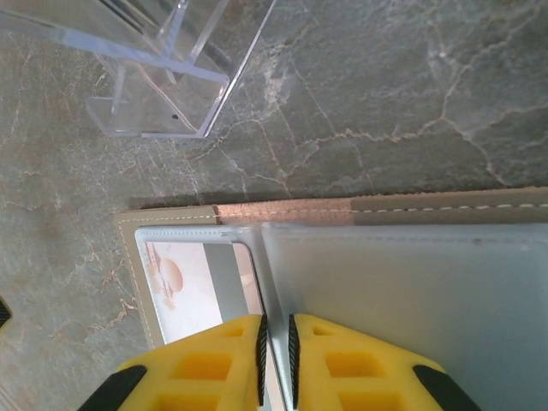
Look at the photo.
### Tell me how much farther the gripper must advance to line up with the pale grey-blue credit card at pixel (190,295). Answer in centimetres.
approximately 1.9 centimeters

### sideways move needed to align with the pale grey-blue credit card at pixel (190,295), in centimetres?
left by 3.0 centimeters

